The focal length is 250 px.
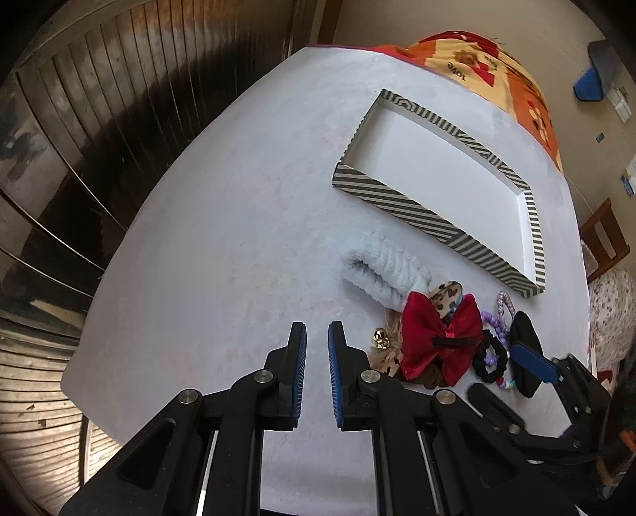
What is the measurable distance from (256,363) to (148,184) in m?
0.349

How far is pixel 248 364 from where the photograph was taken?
181mm

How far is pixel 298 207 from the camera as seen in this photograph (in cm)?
23.8

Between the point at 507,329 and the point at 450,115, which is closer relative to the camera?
the point at 507,329

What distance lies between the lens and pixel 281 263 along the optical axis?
0.215 metres

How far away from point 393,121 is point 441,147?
8.9 centimetres

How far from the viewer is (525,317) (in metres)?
0.214

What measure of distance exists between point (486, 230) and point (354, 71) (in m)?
0.363

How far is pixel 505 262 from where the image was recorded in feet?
0.742

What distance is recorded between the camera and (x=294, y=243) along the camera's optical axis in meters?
0.224

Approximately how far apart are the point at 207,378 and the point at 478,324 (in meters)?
0.248

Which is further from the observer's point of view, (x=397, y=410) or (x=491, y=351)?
(x=491, y=351)

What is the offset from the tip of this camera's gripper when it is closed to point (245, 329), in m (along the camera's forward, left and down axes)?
(0.060, 0.060, 0.018)

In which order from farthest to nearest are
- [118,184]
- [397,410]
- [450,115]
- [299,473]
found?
[450,115] → [118,184] → [299,473] → [397,410]

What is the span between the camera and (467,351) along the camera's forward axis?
182 millimetres

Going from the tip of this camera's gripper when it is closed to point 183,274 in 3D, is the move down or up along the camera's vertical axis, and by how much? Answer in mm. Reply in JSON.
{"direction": "up", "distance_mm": 28}

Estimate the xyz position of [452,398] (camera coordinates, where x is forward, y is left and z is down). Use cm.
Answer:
(6.2, -4.4, 4.3)

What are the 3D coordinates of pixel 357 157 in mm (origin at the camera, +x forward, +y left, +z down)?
(275, -48, -133)

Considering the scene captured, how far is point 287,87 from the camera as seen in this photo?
311 mm

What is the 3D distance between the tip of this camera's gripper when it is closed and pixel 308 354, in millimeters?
74

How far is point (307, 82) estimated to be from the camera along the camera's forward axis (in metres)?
0.326

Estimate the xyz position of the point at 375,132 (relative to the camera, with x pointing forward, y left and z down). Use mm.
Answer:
(303, -81, -190)

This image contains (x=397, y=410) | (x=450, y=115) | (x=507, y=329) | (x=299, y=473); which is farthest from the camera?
(x=450, y=115)

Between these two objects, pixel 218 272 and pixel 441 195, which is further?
pixel 441 195

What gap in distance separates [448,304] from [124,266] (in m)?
0.301

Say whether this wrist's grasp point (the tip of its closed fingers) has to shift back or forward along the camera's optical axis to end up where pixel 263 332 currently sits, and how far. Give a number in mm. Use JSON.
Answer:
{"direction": "forward", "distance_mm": 62}

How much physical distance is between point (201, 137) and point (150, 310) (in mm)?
212
